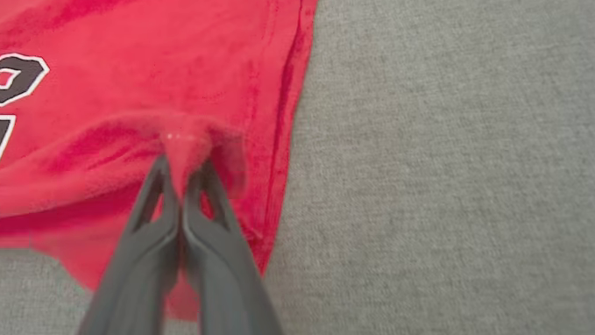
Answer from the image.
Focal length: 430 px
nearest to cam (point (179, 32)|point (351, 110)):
point (351, 110)
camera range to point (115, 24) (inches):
9.3
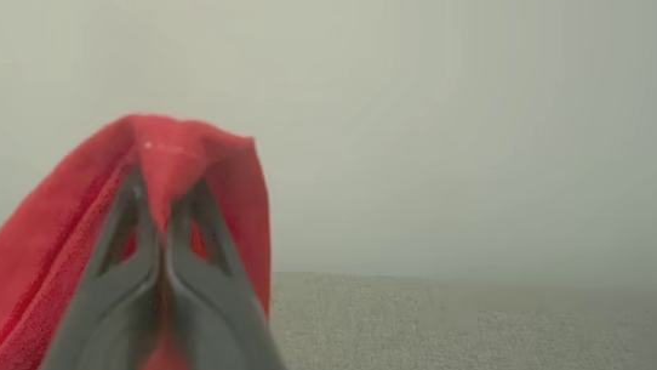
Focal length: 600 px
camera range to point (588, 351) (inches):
14.0
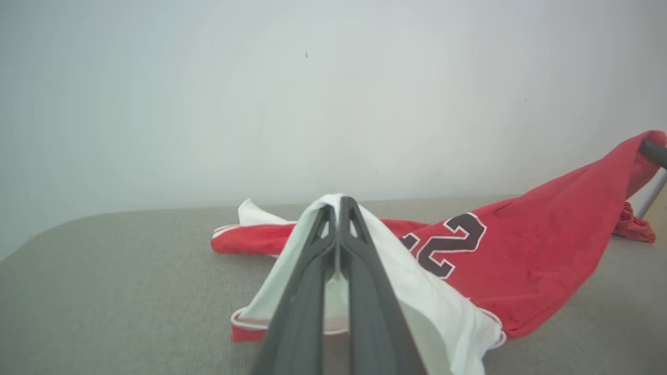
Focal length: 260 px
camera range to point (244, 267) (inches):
12.9
